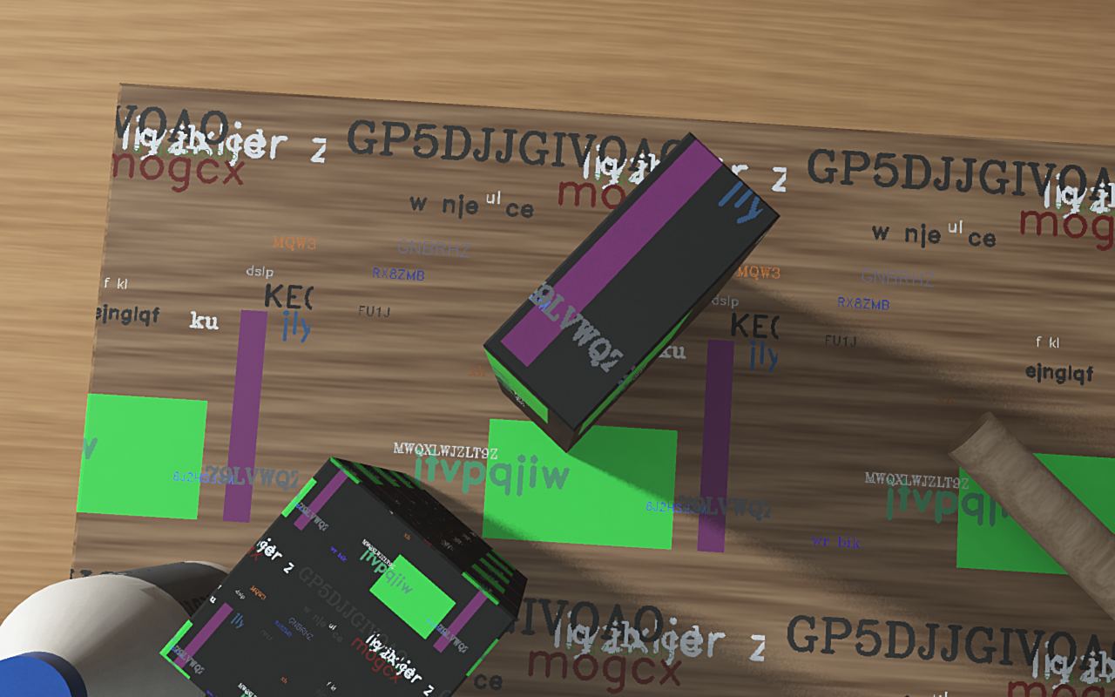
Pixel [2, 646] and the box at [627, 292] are 221 mm apart.
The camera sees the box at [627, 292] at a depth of 419 mm.
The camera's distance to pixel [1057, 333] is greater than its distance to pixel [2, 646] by 164 mm.
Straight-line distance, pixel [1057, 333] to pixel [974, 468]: 75 mm.
